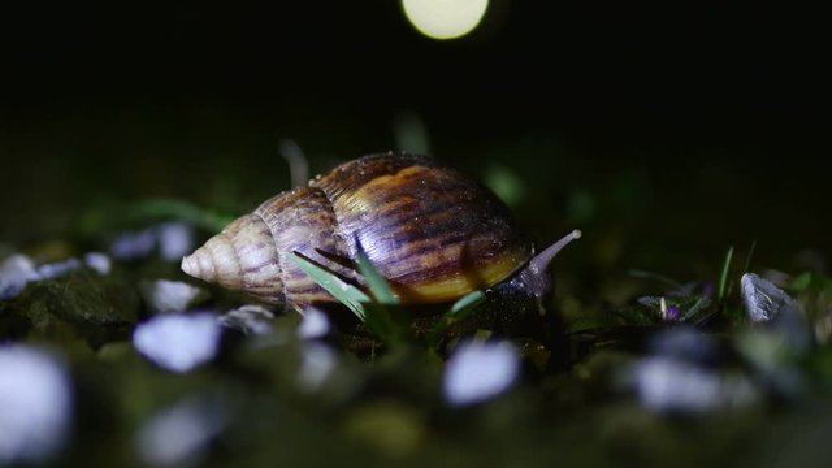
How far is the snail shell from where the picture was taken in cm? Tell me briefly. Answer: The camera is 25.8 cm from the snail shell.
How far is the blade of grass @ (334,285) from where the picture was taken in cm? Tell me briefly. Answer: The camera is 25.2 cm from the blade of grass @ (334,285).
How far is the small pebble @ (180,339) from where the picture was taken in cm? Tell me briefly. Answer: The camera is 22.8 cm from the small pebble @ (180,339).
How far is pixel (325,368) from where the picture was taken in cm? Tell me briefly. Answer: The camera is 20.6 cm from pixel (325,368).
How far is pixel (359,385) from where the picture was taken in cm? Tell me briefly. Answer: The camera is 20.3 cm from pixel (359,385).
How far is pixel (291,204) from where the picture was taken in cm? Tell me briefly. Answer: The camera is 26.6 cm from pixel (291,204).
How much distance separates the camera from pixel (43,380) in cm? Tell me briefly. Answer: 19.4 cm, roughly.
